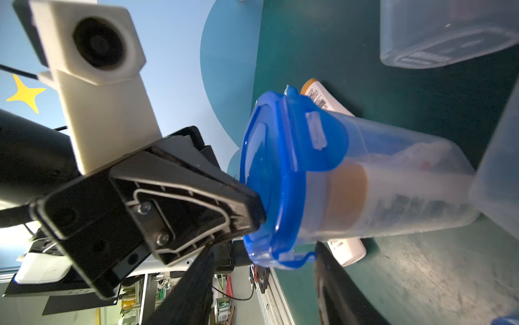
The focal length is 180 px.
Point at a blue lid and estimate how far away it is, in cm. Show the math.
Position in the image: (296, 139)
Opposite edges: (259, 264), (308, 98)
Span in the image = √((308 − 259)² + (264 − 98)²) = 173 px
Actual span ≈ 8.7 cm
Depth = focal length × actual span ÷ span in the image = 180 × 8.7 ÷ 173 = 9.1 cm
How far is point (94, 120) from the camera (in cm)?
10.7
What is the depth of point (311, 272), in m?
0.28
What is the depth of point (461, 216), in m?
0.12
